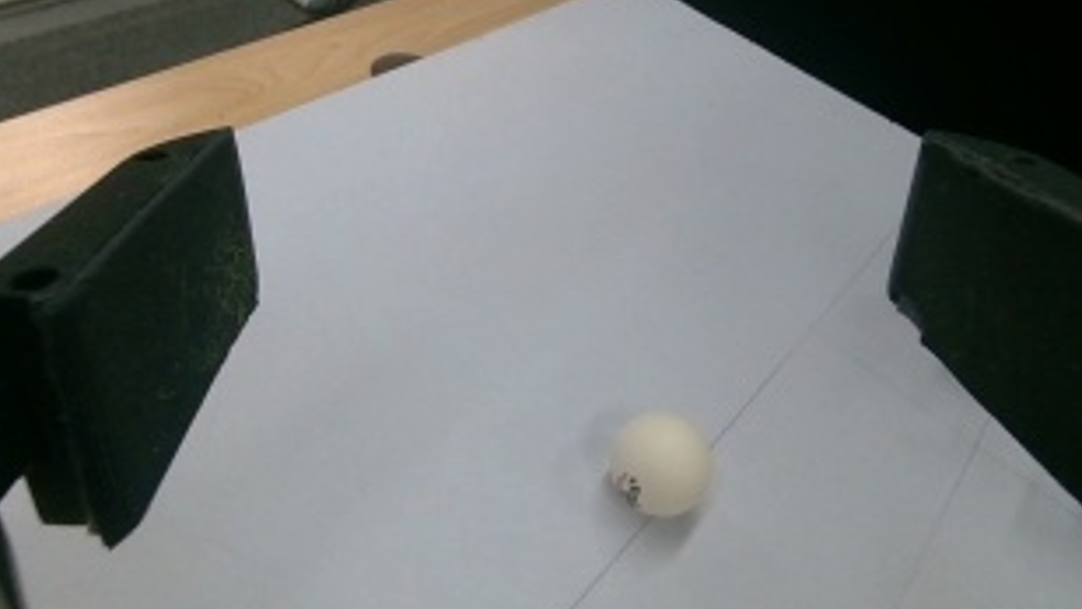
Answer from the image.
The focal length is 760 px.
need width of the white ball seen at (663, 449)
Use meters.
That'd be about 0.039 m.
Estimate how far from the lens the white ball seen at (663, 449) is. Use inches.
It's 11.4 in away.
